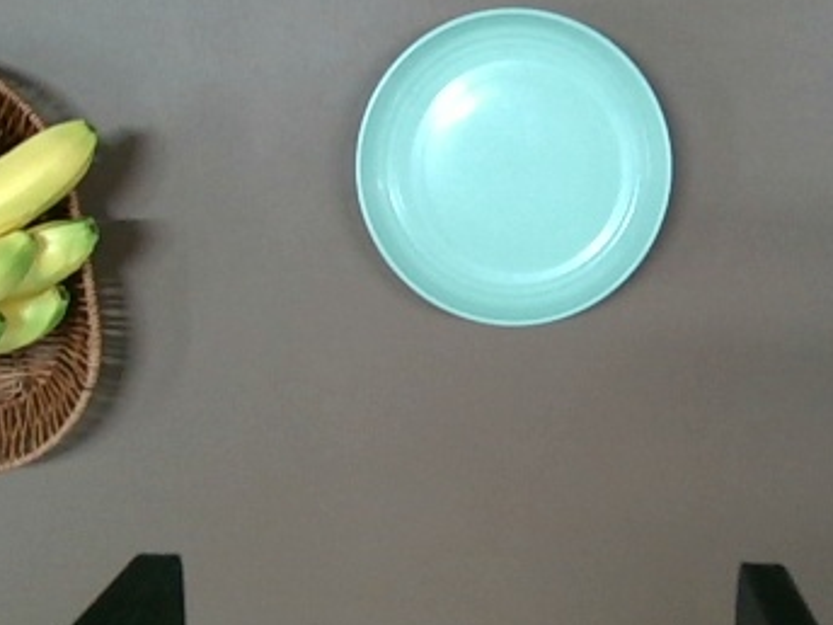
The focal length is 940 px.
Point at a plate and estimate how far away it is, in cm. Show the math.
Location: (516, 136)
Edge pixels: (514, 8), (514, 323)
Size in the image = 323 - 8 = 315 px
Physical size ≈ 19.8 cm
Depth = focal length × physical size / size in the image = 940 × 19.8 / 315 = 59.1 cm
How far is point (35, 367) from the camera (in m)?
0.64
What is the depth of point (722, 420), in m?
0.64
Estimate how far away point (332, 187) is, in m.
0.62
